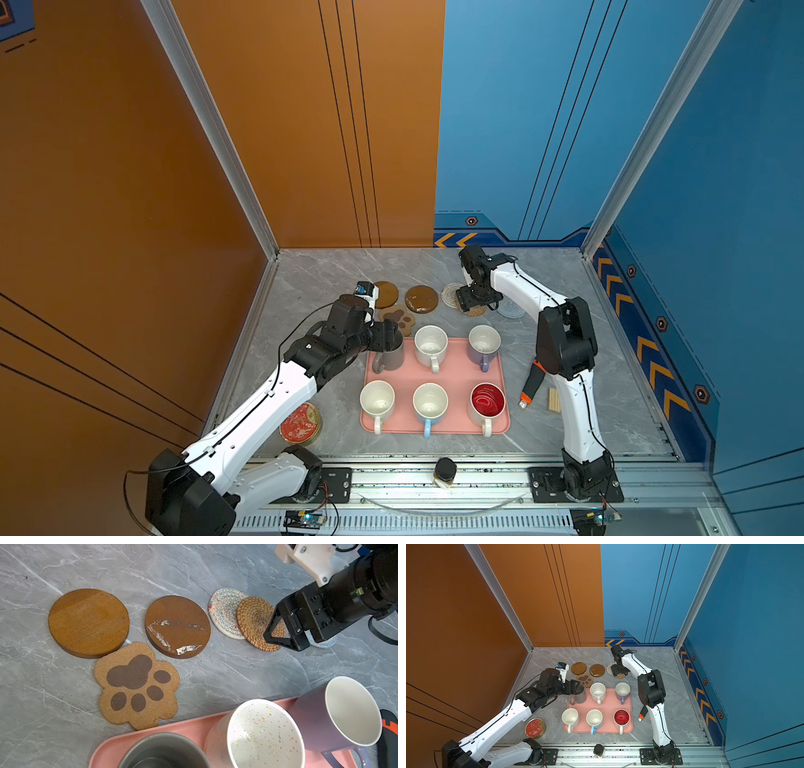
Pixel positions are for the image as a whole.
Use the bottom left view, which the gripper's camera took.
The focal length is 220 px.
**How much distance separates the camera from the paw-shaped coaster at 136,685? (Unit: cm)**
approximately 31.3 centimetres

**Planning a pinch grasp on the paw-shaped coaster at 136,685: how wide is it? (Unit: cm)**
approximately 10.8 centimetres

